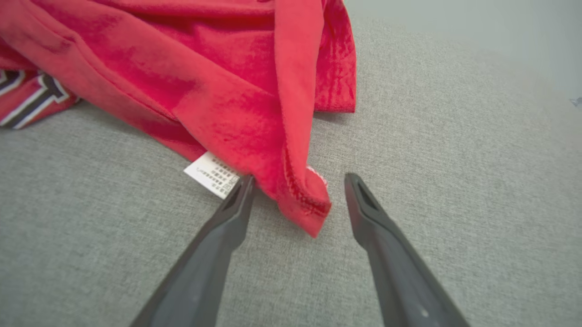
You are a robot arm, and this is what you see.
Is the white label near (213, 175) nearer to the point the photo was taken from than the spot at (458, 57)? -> Yes
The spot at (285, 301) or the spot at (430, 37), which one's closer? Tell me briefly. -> The nearer one is the spot at (285, 301).
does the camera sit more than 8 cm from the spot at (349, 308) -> Yes
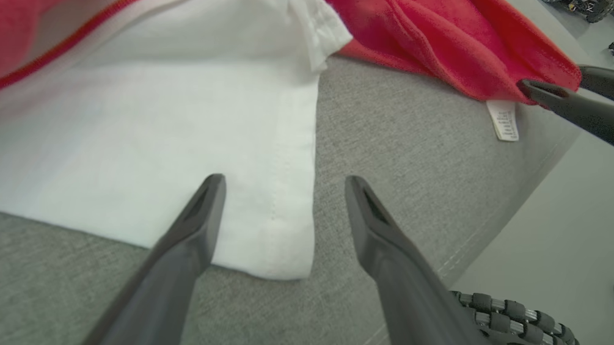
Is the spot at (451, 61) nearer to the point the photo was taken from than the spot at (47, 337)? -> No
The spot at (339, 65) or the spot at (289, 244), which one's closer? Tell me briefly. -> The nearer one is the spot at (289, 244).
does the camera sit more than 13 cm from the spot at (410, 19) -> Yes
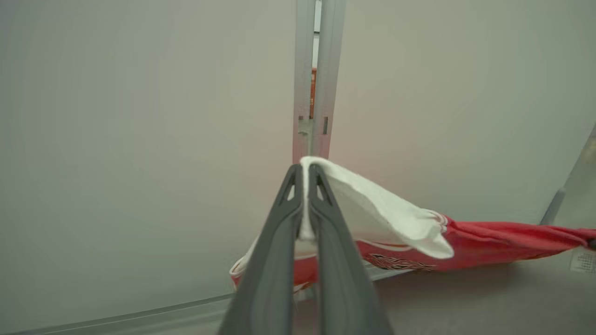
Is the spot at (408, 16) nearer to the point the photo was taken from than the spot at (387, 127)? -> Yes
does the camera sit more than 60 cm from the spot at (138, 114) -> No
